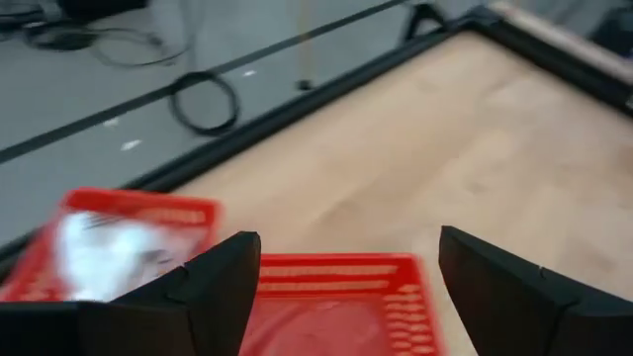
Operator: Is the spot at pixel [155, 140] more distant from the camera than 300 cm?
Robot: no
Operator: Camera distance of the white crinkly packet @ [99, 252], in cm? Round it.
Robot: 18 cm
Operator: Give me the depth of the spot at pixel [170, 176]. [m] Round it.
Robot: 0.29 m
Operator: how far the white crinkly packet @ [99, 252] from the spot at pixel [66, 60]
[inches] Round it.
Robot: 80 in
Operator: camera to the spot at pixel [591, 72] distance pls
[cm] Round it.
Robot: 51 cm
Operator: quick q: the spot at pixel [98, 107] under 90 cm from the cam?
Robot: no
